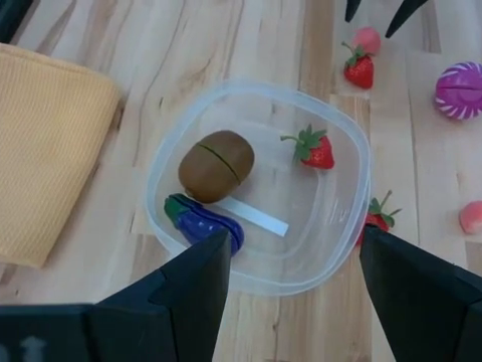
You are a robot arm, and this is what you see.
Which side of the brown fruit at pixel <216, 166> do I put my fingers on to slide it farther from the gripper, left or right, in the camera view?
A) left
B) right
B
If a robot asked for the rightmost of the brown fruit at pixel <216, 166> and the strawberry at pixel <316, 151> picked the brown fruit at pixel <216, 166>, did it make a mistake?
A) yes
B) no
A
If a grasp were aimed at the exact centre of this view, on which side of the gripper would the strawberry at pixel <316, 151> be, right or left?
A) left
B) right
B
